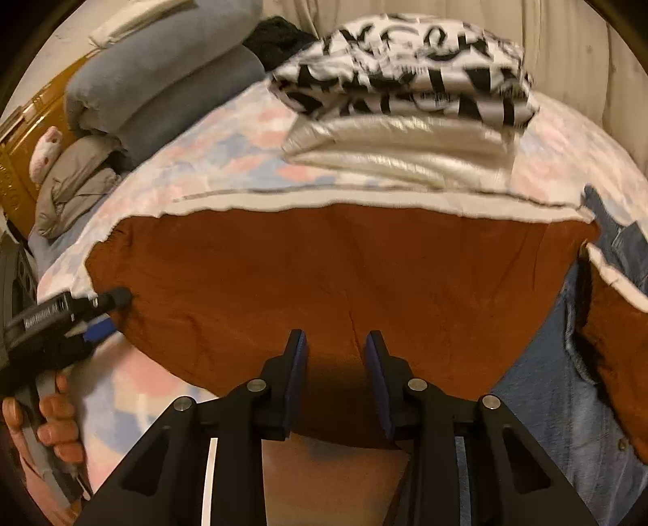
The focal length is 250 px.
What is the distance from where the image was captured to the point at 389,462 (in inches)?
5.74

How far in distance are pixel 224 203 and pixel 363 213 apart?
184 mm

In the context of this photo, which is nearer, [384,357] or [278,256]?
[384,357]

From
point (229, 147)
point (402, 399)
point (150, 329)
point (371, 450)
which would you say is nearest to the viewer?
point (402, 399)

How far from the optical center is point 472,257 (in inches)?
8.89

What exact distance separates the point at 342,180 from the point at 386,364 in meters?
0.25

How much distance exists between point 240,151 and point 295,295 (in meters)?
0.30

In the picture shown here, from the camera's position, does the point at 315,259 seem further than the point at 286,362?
Yes

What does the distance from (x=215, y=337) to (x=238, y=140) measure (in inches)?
14.34

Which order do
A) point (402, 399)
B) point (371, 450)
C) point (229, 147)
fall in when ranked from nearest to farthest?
point (402, 399)
point (371, 450)
point (229, 147)

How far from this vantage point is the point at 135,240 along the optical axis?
29.3 centimetres

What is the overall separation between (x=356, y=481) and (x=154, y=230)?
1.247 feet

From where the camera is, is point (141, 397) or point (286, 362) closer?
point (286, 362)

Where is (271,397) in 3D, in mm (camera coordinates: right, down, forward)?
(-19, 44, 79)

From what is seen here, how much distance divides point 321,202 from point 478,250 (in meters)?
0.19

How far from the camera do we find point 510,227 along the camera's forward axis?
0.772 ft

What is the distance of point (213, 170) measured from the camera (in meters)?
0.36

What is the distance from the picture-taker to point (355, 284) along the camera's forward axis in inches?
9.00

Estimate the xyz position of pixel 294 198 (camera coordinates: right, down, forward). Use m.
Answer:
(-0.038, -0.091, 0.299)

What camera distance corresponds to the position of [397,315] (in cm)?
21.1

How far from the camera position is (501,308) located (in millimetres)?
194

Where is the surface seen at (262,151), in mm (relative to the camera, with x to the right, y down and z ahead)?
(-102, -197, 365)

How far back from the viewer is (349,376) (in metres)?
0.18
